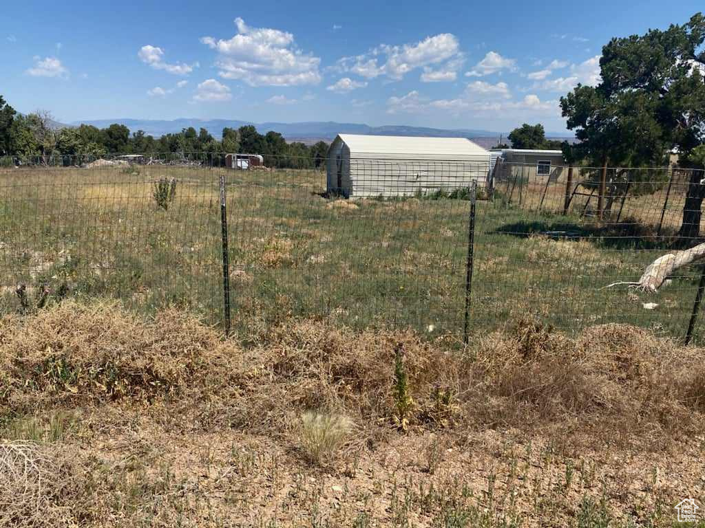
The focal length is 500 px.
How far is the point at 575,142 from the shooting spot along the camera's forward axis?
1798 centimetres

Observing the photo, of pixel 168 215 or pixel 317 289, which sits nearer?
pixel 317 289

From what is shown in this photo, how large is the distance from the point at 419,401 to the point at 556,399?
47.2 inches

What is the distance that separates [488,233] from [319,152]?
37766mm

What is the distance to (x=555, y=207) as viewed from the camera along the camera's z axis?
58.2 ft

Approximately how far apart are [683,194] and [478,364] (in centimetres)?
618

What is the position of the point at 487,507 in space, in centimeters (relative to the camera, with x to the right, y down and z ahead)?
(86, 155, 320)

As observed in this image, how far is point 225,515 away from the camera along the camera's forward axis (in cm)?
305

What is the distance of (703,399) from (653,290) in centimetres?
410

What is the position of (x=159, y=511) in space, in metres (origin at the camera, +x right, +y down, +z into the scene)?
(-1.15, 1.48, 3.00)

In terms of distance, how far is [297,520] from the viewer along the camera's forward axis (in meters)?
3.03

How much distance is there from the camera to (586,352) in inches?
198

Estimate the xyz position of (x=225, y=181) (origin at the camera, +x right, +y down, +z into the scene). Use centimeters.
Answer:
(-132, -86, 521)

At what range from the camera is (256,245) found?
33.7 feet

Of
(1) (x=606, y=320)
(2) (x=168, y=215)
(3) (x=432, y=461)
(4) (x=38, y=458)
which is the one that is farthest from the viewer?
(2) (x=168, y=215)

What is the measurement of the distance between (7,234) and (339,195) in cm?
1355

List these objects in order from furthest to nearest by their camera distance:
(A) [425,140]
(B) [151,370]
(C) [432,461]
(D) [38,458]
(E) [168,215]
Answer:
1. (A) [425,140]
2. (E) [168,215]
3. (B) [151,370]
4. (C) [432,461]
5. (D) [38,458]

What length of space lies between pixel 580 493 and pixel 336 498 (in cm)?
164

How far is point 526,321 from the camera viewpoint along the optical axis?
5.31 m

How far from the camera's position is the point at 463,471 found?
142 inches

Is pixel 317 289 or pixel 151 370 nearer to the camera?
pixel 151 370

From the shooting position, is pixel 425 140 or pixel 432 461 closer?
pixel 432 461

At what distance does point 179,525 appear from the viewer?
9.42 ft
